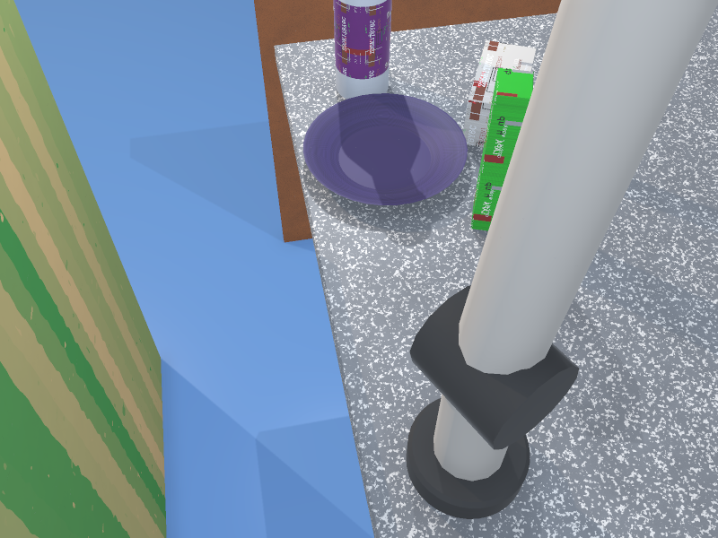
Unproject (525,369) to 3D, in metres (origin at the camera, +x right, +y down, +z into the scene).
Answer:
(0.115, 0.070, 0.502)

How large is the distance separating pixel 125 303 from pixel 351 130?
0.673 metres

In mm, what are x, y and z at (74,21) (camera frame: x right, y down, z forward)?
(-1014, -886, 2589)

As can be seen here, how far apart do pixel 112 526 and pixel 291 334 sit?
75.3 cm

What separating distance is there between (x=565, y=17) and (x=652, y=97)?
0.179ft

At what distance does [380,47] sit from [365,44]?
0.023 m

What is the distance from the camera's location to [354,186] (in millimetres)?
912

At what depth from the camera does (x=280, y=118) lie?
1621 millimetres

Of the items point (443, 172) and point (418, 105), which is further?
point (418, 105)

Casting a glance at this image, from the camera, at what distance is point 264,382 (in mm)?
1688

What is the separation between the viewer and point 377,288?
0.824m

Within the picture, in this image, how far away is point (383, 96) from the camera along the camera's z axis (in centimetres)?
100.0

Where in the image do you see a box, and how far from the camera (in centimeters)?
(500, 140), 76.4 centimeters

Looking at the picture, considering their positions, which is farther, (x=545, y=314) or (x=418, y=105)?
(x=418, y=105)

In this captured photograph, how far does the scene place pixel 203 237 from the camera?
6.438 ft

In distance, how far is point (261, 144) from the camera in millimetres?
2189

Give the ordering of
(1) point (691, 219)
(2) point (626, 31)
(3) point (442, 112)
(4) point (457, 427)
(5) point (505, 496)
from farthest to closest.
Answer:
(3) point (442, 112) → (1) point (691, 219) → (5) point (505, 496) → (4) point (457, 427) → (2) point (626, 31)

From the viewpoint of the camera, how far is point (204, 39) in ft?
8.276
